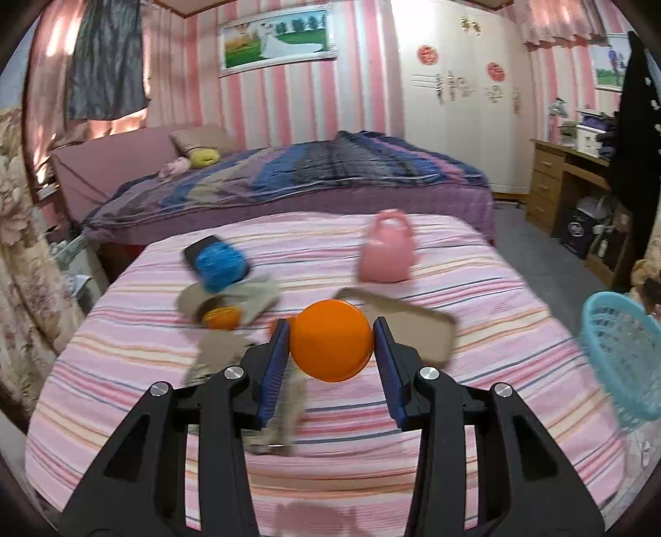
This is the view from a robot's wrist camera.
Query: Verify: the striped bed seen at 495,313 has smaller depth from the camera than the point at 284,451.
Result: no
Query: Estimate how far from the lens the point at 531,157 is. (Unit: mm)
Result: I'd estimate 1923 millimetres.
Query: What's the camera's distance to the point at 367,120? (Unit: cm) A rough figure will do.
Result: I'd say 246 centimetres.
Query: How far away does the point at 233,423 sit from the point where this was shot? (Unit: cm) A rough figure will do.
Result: It's about 5 centimetres away.
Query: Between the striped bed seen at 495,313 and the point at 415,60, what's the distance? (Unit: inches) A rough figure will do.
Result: Looks like 92 inches.
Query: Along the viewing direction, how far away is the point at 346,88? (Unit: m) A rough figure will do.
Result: It's 2.27 metres away.
